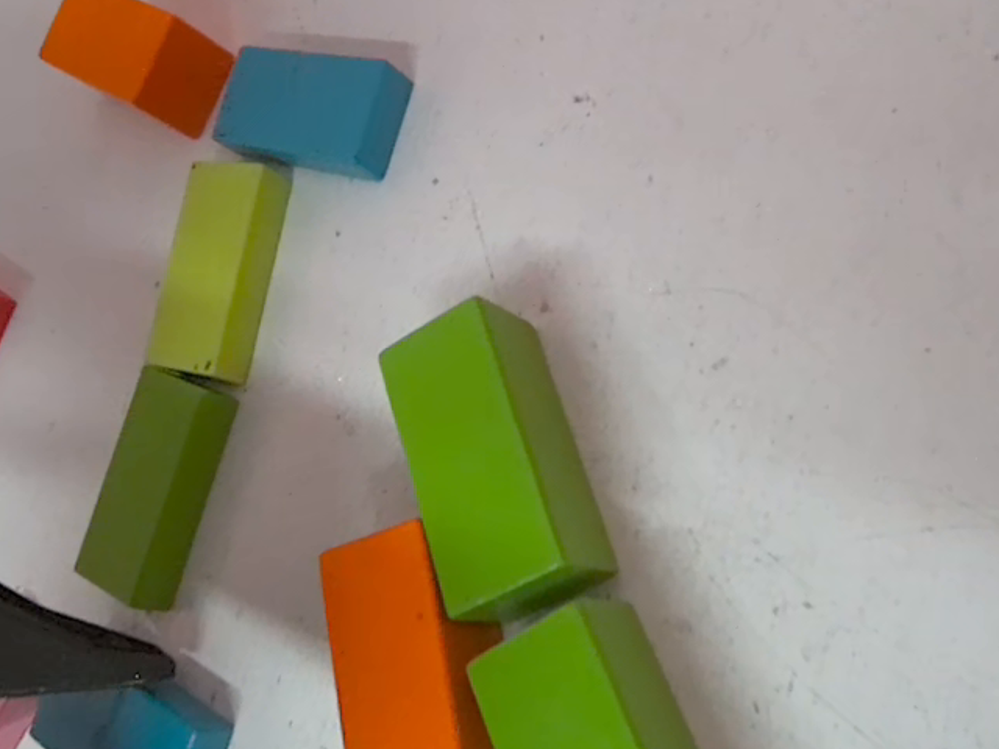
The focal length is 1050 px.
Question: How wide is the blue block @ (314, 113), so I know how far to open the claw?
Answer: 3.2 cm.

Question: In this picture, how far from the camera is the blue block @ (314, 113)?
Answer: 30.3 cm.

